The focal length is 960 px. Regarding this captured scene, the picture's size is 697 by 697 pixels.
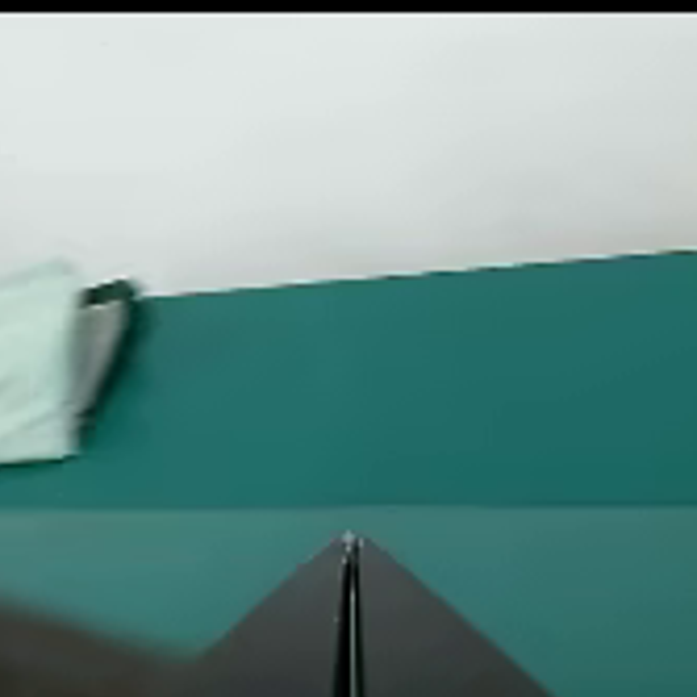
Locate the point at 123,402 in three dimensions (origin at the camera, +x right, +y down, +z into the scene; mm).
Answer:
(-221, 53, 927)

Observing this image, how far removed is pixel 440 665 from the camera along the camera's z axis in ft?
0.377

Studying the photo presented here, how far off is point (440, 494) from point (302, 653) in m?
0.627

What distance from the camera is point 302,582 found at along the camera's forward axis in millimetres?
142

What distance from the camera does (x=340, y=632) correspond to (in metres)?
0.125

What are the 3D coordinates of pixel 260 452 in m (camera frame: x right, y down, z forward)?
(-0.076, 0.090, 0.821)

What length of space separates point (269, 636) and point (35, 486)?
79.8cm

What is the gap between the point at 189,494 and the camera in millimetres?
803

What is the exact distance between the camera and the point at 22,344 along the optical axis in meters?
0.925

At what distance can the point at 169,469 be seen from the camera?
0.834 m

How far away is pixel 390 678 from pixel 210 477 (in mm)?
703

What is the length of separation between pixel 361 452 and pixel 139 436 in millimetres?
224

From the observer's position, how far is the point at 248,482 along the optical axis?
79.6 centimetres

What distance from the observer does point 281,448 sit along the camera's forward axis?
2.683ft

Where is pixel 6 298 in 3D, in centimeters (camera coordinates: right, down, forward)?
(-34.8, -5.1, 96.5)

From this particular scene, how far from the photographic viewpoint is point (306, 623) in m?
0.126
